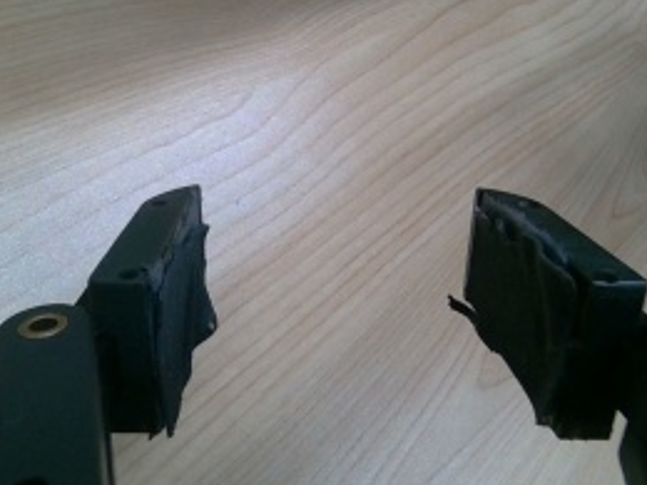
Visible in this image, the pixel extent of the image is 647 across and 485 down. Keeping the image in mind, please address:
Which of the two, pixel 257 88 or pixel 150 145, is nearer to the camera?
pixel 150 145

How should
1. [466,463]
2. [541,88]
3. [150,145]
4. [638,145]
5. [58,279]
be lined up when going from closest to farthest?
[58,279], [150,145], [466,463], [541,88], [638,145]

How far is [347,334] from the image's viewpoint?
174 mm

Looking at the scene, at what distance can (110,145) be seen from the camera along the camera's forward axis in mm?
154

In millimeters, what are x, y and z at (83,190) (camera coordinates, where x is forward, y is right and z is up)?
(146, -67, 15)

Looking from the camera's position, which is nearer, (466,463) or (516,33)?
(466,463)

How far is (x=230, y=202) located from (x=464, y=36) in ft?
0.51

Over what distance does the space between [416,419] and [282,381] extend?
0.05 metres

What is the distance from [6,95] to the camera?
0.14 m

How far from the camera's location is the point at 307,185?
184 mm

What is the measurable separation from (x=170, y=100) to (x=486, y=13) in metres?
0.18

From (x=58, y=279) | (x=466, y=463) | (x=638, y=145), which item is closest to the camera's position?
(x=58, y=279)

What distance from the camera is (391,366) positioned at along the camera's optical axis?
7.03 inches

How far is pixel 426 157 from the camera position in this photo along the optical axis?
21.7 cm

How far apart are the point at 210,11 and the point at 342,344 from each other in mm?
124

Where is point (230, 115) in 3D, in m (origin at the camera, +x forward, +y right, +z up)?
(0.177, -0.031, 0.042)

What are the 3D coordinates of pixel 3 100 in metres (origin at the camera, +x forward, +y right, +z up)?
(0.142, -0.089, 0.039)

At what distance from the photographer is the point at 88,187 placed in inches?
5.76

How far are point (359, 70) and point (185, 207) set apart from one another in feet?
0.46

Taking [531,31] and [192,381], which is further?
[531,31]

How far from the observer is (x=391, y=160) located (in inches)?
8.17

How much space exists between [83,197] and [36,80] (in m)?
0.04

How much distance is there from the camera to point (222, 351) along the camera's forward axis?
0.499ft
